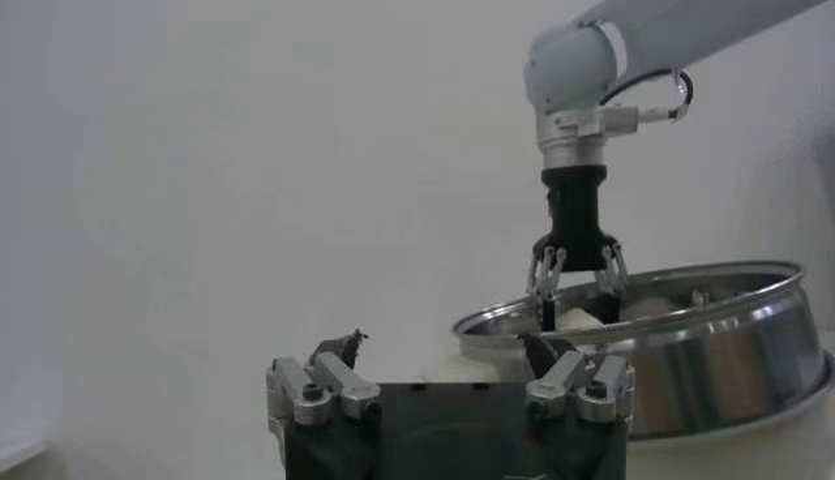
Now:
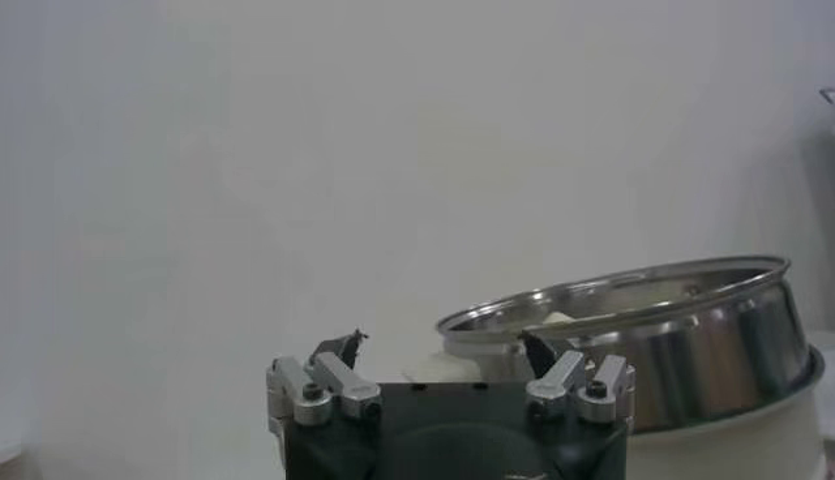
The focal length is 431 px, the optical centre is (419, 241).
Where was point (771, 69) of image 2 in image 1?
[786, 67]
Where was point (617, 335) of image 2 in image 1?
[634, 343]
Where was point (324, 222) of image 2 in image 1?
[338, 223]
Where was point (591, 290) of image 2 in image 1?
[606, 292]
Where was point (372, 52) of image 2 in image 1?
[385, 54]
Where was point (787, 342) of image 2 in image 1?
[802, 349]
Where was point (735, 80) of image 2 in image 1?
[749, 78]
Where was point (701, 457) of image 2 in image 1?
[716, 461]
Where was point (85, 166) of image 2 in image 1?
[105, 169]
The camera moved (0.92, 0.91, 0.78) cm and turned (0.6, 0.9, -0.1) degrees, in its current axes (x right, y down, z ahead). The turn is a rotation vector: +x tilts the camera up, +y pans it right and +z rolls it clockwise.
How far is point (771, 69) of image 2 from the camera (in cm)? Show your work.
In image 1: (786, 67)
Lens distortion: small
Without the rotation = (786, 67) rotated by (-0.6, -0.9, 0.1) degrees = (773, 75)
Disparity in y = 75 - 69 = 6 px, too small to triangulate
Depth: about 80.5 cm
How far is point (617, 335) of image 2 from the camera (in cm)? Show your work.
In image 1: (634, 343)
Lens distortion: small
Without the rotation = (634, 343) rotated by (-0.6, -0.9, 0.1) degrees = (626, 347)
Disparity in y = 347 - 335 = 12 px
Pixels from centre = 347 - 241 = 106 px
Depth = (focal length * move down - pixels from centre * move ahead) / disparity = (431 * 0.91 - 106 * 0.78) / 12 = (392.21 - 82.68) / 12 = 309.53 / 12 = 25.8 cm
